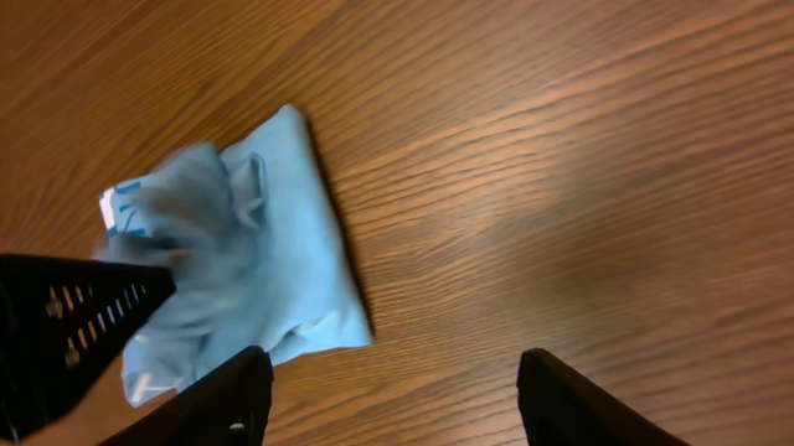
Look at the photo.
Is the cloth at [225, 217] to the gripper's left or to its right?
left

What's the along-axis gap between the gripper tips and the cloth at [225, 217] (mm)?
211 millimeters in the pointing direction.

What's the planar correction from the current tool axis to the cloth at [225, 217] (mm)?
Move 131 millimeters to the left and 55 millimeters down.

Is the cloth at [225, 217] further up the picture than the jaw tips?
Yes.

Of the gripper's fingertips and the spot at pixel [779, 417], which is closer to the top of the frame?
The gripper's fingertips are closer to the top edge than the spot at pixel [779, 417].

